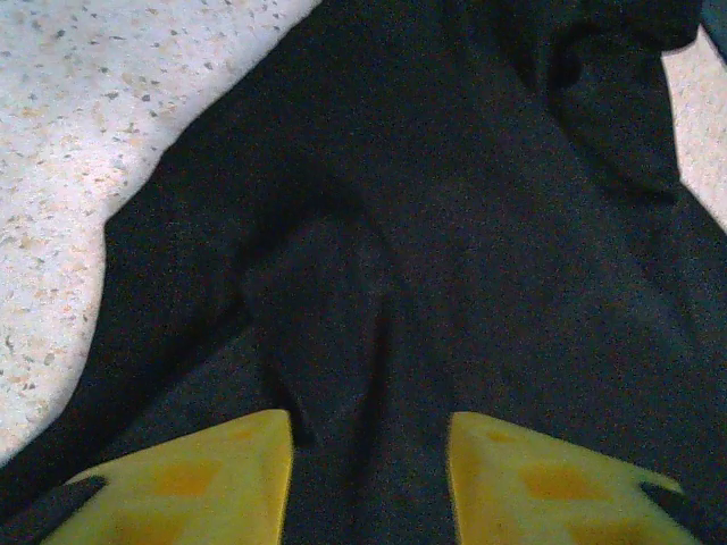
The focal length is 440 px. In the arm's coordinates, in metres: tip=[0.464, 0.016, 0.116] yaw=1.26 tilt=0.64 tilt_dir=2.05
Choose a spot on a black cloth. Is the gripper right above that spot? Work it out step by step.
Black cloth: at (433, 216)
Spot straight below the gripper: (259, 349)
Error right in the picture ≈ 0.082 m
Error up in the picture ≈ 0.057 m
Picture right, in the arm's axes = (cos(yaw), sin(yaw)) = (cos(1.26), sin(1.26)) = (0.306, 0.952)
Picture up, in the arm's axes = (-sin(yaw), cos(yaw)) = (-0.952, 0.306)
Move = error right × picture right + error up × picture up = 0.082 × (0.306, 0.952) + 0.057 × (-0.952, 0.306) = (-0.029, 0.096) m
Target = tip + move = (0.464, 0.016) + (-0.029, 0.096) = (0.435, 0.112) m
Length of the move = √((-0.029)² + 0.096²) = 0.100 m
Lined up (within 0.02 m)? 0.100 ≥ 0.02, so no
